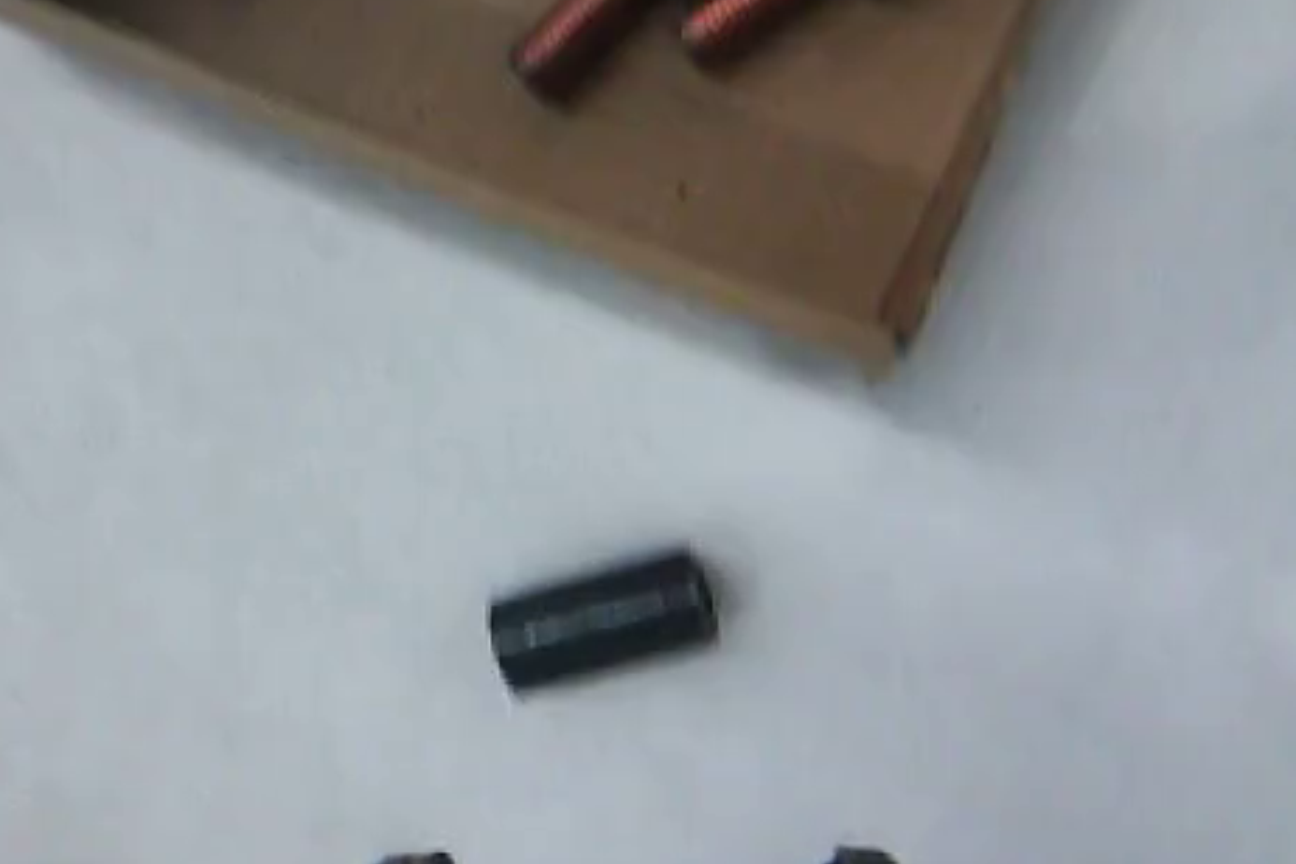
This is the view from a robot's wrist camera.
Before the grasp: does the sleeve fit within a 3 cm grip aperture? Yes
